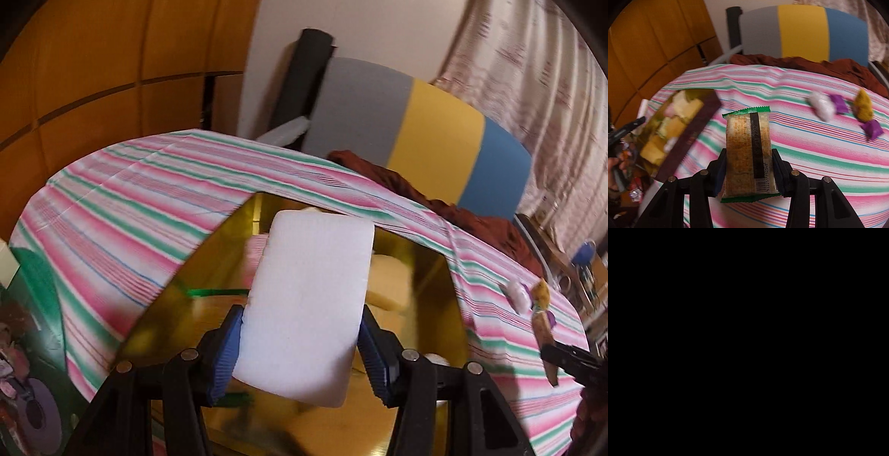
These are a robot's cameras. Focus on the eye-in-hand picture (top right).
Q1. How far does the camera sit from the striped cloth located at (822, 158)? A rough figure will do.
A1. 15 centimetres from the camera.

Q2. How far does the camera sit from the point at (776, 178)? A rough figure will do.
A2. 8 centimetres from the camera.

Q3. How far does the camera sit from the dark maroon-walled box located at (685, 140)? A rough figure will do.
A3. 21 centimetres from the camera.

Q4. How far does the camera sit from the green-edged snack bar located at (748, 152)? A rough figure will do.
A4. 10 centimetres from the camera.

Q5. How far does the camera sit from the white wrapped sweet located at (821, 107)? A rough figure will do.
A5. 18 centimetres from the camera.

